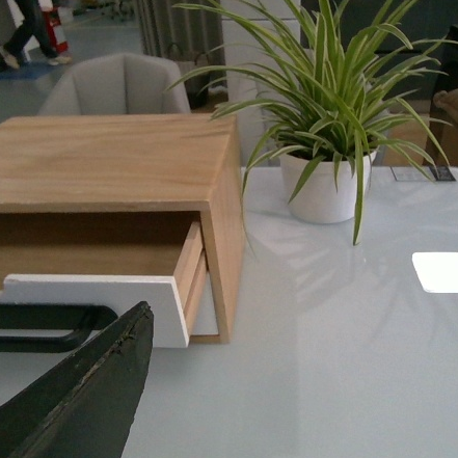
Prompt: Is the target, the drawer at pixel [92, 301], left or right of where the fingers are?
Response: left

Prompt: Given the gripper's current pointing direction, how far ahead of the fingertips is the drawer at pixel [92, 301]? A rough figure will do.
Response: approx. 18 centimetres

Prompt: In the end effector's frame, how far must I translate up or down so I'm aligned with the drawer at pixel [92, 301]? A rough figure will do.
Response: 15 centimetres down

